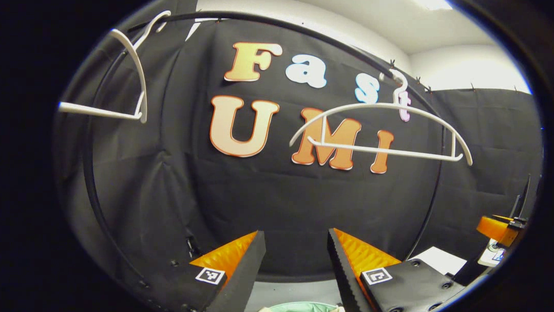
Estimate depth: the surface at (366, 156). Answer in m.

It's roughly 0.84 m from the lens.

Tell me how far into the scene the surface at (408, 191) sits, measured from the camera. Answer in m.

It's roughly 0.82 m from the lens.

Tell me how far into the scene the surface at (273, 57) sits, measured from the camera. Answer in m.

0.74 m from the camera.

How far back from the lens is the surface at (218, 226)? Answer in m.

That's 0.85 m.

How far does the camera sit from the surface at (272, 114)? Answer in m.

Estimated at 0.79 m.

